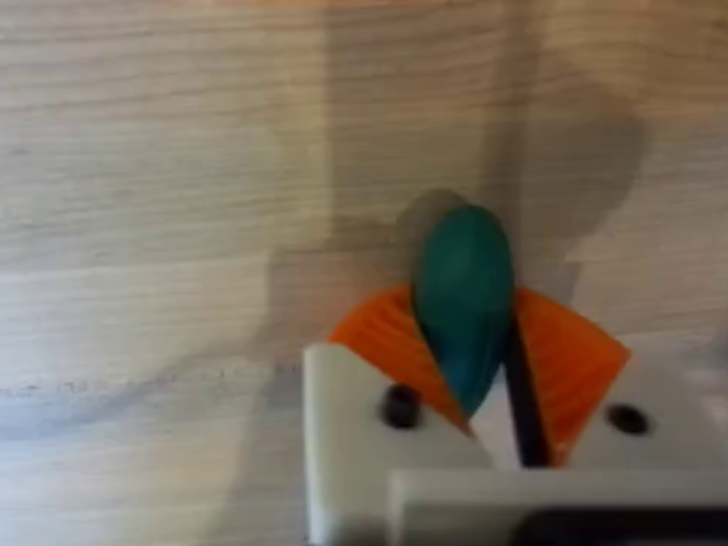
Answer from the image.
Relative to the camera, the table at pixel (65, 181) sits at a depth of 6.1 inches.
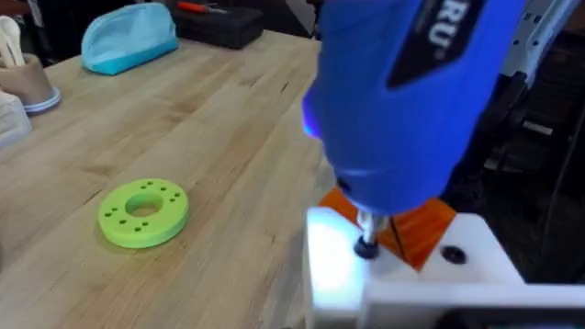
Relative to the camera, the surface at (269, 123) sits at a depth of 21.6 inches.
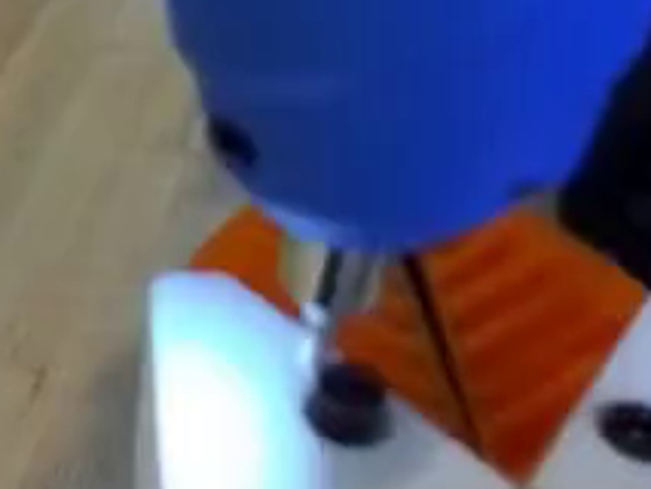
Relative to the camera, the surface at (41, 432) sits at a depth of 13.3 inches.
